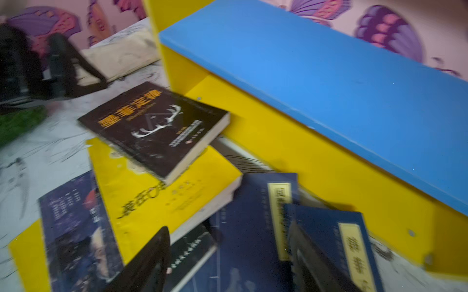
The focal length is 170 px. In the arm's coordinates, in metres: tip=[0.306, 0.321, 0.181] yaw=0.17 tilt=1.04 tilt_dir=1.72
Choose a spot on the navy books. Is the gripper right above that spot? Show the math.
Navy books: pixel (255, 228)
Spot straight below the gripper: (224, 246)
Error right in the image ≈ 0.041 m
Error up in the image ≈ 0.020 m
Image right, in the arm's axes = (cos(yaw), sin(yaw)) = (cos(0.17), sin(0.17)) = (0.986, 0.169)
Image up, in the arm's axes = (-sin(yaw), cos(yaw)) = (-0.169, 0.986)
Move = error right × image right + error up × image up = 0.041 × (0.986, 0.169) + 0.020 × (-0.169, 0.986) = (0.037, 0.027) m
Goal = tip + move = (0.306, 0.321) + (0.037, 0.027) = (0.343, 0.348) m
Length of the move = √(0.037² + 0.027²) = 0.046 m
Lined up (within 0.02 m)? 0.046 ≥ 0.02, so no
